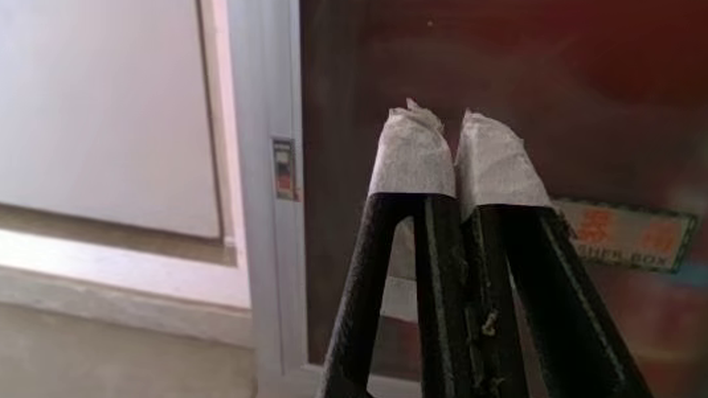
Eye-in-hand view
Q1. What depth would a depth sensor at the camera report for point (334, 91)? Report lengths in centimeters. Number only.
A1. 85.2

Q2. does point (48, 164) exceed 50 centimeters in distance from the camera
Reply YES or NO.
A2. YES

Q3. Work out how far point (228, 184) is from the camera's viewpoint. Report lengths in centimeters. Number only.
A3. 124.9

